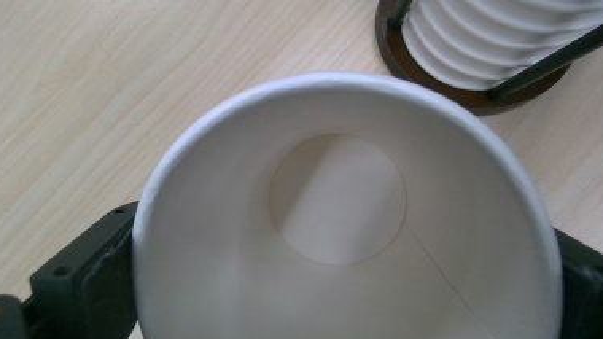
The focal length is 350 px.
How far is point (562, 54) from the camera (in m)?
0.129
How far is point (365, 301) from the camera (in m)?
0.103
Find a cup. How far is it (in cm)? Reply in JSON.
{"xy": [346, 239], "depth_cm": 14.1}
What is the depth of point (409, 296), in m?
0.093
